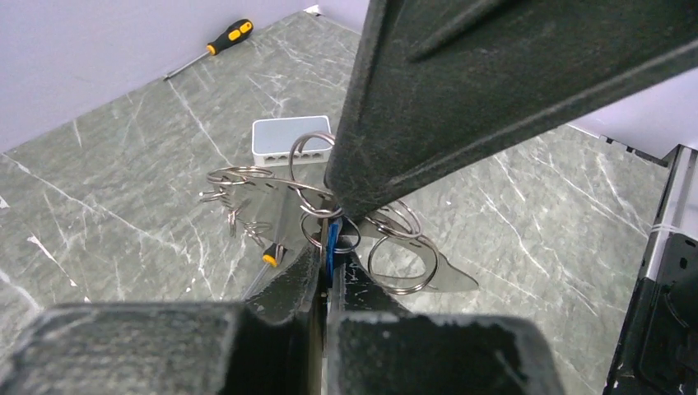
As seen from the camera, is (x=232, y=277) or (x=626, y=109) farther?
(x=626, y=109)

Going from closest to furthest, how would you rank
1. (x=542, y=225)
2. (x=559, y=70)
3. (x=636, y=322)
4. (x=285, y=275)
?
(x=559, y=70)
(x=285, y=275)
(x=636, y=322)
(x=542, y=225)

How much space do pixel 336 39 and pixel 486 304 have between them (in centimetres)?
54.1

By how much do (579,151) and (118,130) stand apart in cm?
65.6

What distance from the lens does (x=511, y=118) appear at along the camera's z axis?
0.207ft

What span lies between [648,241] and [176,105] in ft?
2.151

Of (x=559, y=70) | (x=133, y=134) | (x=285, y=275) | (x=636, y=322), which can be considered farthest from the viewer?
(x=133, y=134)

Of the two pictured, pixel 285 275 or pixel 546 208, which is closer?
pixel 285 275

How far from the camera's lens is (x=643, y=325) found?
347mm

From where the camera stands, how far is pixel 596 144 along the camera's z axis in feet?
1.704

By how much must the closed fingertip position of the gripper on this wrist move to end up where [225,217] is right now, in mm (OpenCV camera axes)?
(-136, 3, 263)

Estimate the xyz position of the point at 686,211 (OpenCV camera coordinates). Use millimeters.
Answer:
(427, 14, 443)

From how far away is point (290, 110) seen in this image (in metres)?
0.536

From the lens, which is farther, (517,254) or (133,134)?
(133,134)

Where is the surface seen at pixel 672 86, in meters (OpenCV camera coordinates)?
(0.449, -0.157, 0.488)

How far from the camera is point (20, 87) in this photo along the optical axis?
1.461 ft

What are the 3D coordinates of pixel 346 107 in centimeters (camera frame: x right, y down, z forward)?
(0.0, -1.9, 7.4)

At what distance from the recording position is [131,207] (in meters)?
0.415

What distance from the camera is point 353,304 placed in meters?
0.079

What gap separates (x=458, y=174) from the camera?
1.539 ft

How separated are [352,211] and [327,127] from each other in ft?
1.362

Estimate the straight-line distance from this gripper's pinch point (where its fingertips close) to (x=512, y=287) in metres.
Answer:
0.296

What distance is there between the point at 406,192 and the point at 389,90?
2.1cm

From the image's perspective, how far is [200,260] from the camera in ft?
1.236

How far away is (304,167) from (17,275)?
322 millimetres

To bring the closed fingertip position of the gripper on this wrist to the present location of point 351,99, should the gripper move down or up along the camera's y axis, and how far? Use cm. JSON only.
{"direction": "up", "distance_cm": 3.8}

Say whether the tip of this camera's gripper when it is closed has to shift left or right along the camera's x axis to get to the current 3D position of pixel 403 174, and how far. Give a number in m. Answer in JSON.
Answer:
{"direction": "right", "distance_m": 0.018}
